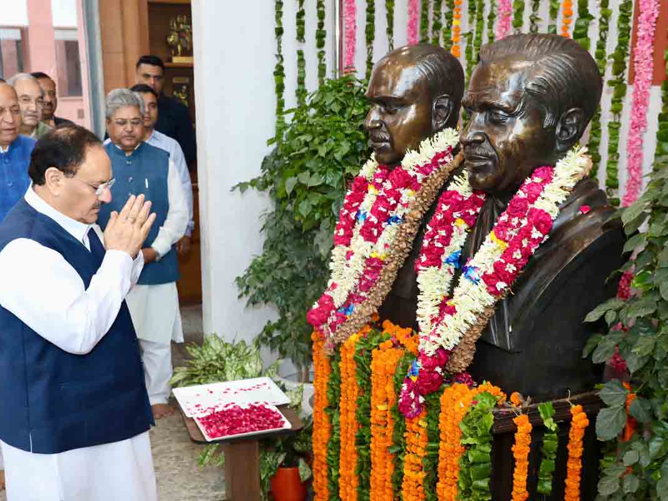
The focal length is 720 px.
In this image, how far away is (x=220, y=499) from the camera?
346 cm

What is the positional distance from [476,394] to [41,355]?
4.23 ft

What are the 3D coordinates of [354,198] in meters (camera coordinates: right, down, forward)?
(0.08, -0.22, 3.03)

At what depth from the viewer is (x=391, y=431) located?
251 centimetres

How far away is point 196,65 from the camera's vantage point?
4258 mm

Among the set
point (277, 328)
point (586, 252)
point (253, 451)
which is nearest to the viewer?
point (586, 252)

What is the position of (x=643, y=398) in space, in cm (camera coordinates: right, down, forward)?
(83, 40, 194)

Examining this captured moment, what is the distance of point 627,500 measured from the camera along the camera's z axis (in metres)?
1.95

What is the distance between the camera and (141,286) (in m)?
4.21

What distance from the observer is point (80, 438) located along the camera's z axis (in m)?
2.21

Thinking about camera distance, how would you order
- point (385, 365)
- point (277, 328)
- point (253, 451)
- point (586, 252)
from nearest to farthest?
1. point (586, 252)
2. point (385, 365)
3. point (253, 451)
4. point (277, 328)

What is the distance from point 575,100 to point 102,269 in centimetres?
148

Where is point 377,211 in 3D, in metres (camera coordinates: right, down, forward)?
(0.16, -0.15, 2.72)

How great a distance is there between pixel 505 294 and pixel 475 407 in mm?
341

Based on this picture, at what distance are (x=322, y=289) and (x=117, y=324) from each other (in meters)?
1.75

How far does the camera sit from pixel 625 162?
9.75ft

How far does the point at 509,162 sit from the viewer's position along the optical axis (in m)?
2.16

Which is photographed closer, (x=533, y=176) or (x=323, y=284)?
(x=533, y=176)

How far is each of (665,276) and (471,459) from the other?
2.45 feet

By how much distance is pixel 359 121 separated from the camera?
358cm

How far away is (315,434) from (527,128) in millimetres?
1644

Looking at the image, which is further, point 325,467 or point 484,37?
point 484,37

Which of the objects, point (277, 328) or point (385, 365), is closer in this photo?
point (385, 365)
